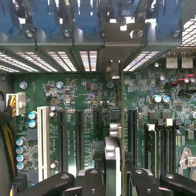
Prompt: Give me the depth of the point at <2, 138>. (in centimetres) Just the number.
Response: 19.0

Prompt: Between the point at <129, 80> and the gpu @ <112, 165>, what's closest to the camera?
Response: gpu @ <112, 165>

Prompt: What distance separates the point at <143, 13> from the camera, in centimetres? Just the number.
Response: 9.5

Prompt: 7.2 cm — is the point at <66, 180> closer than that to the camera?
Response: No

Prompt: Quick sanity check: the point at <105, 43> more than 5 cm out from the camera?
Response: Yes

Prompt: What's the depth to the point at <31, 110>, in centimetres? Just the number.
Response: 20.5

